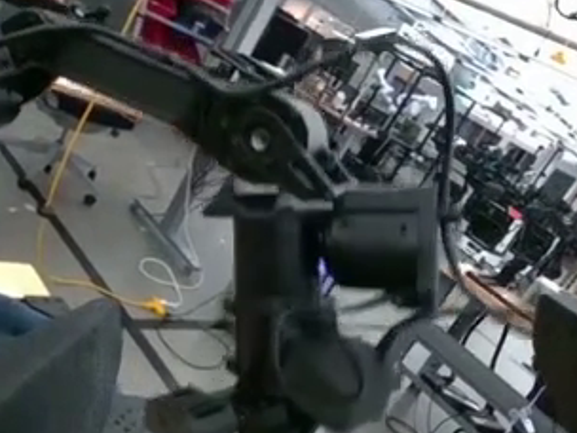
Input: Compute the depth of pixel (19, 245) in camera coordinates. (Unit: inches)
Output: About 102.9 in from the camera.
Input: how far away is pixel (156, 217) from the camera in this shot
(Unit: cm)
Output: Looks like 360.9 cm.
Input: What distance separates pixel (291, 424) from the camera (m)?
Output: It's roughly 0.393 m from the lens.
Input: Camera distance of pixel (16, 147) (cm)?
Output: 350.6 cm or so.
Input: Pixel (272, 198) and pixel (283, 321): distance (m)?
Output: roughly 0.076 m
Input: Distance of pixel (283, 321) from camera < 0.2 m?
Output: Nope
